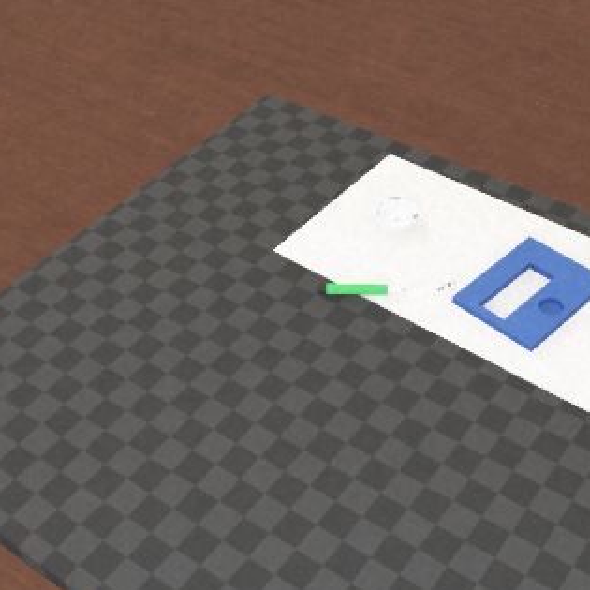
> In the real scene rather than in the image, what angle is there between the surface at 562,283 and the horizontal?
About 1 deg.
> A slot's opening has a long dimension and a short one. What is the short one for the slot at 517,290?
About 3.5 cm.
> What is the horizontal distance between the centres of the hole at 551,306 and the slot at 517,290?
About 4.3 cm.
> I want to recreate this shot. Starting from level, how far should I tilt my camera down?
About 44 deg.
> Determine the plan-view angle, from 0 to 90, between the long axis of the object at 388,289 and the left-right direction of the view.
About 6 deg.
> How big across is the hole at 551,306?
About 2.7 cm.
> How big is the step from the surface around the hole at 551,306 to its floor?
About 0.7 cm.
